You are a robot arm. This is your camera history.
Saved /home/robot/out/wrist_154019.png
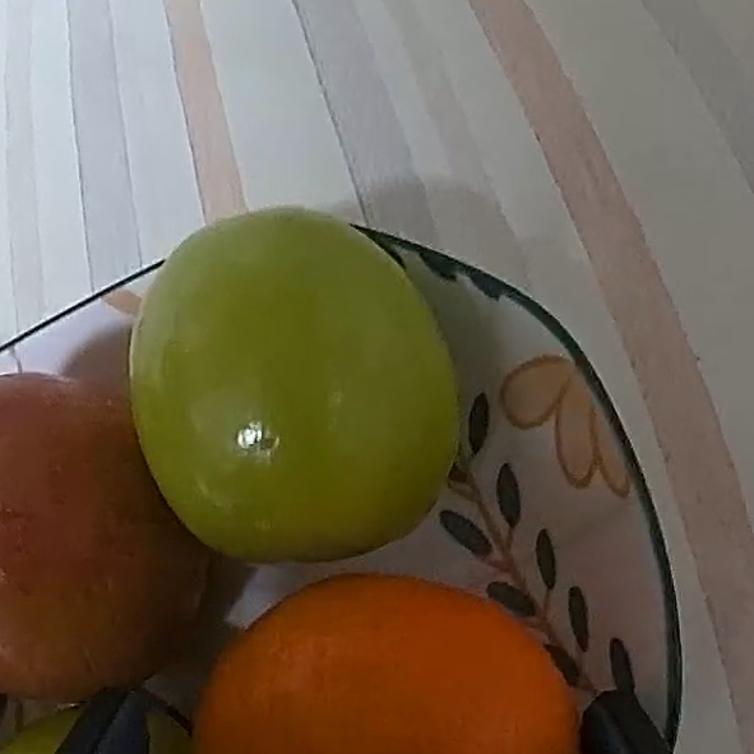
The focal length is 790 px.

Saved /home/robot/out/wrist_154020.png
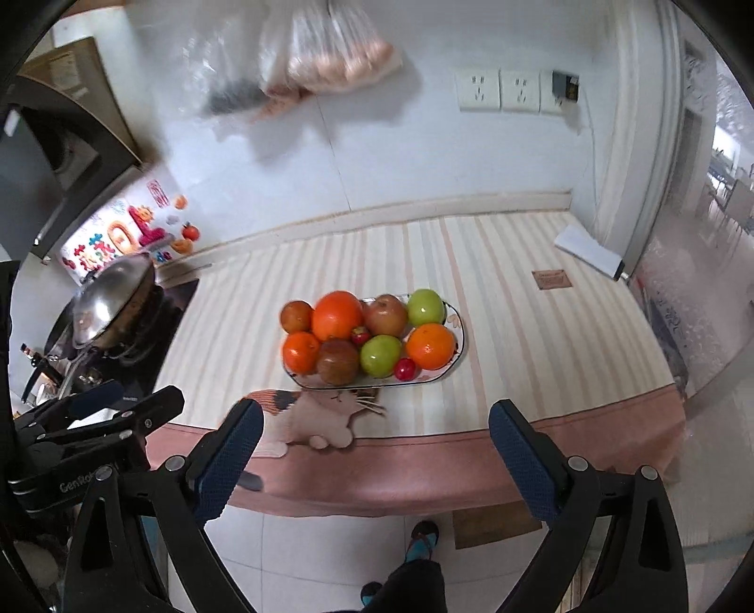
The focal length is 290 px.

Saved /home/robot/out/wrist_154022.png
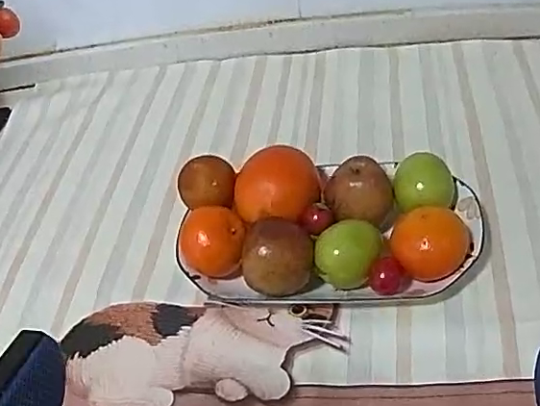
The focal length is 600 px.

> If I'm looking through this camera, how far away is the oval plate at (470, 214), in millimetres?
~512 mm
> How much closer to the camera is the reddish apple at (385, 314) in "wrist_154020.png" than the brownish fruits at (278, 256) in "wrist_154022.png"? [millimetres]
60 mm
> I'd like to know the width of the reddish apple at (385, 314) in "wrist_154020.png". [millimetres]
~61 mm
